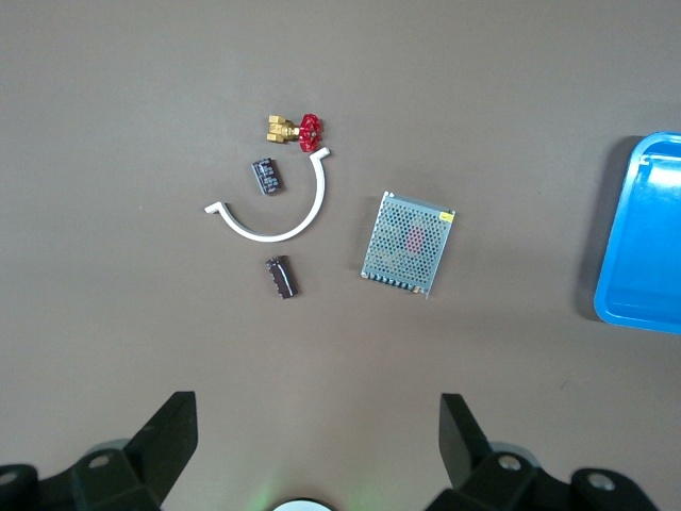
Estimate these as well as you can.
- Need depth of the dark cylindrical capacitor at pixel x=282, y=277 from the camera. I need it in inches.
- 23.9 inches
- The spot at x=138, y=325 is less than 10 inches from camera, true? Yes or no?
- no
- If I'm looking through this camera, how far away is the spot at x=180, y=278 (inches)?
- 25.3 inches
- depth of the spot at x=425, y=442
I need it in inches.
- 26.0 inches
- Give the depth of the spot at x=34, y=188 relative to the camera. I need it in inches.
- 25.0 inches
- Tell me how far into the scene the spot at x=127, y=194 sits, measured from the camera. I need it in inches.
- 24.6 inches
- Estimate the distance between the camera and the spot at x=109, y=230. I need it in inches.
- 25.1 inches
